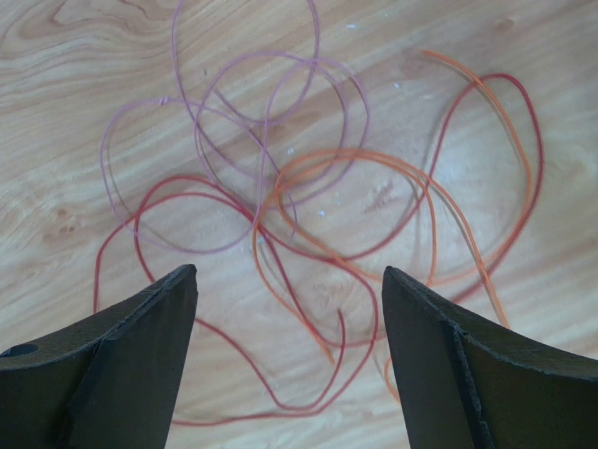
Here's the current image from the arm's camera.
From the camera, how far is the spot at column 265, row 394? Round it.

roughly 10 inches

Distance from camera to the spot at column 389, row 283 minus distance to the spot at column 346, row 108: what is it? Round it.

roughly -4 inches

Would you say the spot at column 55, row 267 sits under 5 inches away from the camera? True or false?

false

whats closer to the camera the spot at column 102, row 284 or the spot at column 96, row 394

the spot at column 96, row 394

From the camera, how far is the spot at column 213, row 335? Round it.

roughly 10 inches

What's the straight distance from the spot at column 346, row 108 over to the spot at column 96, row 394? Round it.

roughly 8 inches

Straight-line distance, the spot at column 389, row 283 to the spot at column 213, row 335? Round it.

roughly 6 inches

